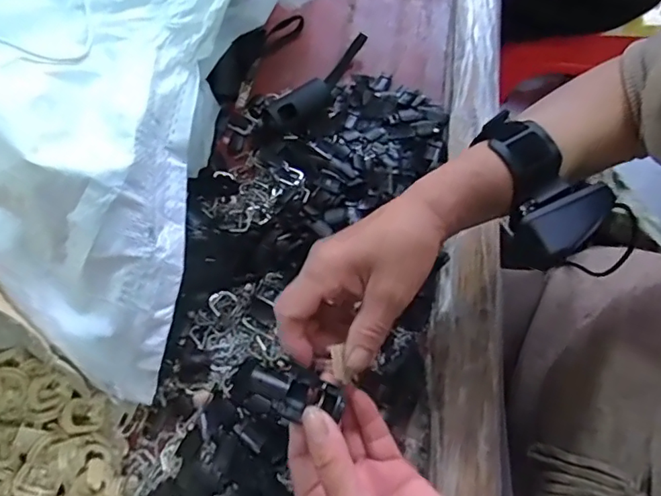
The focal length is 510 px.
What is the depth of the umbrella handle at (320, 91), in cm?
49.3
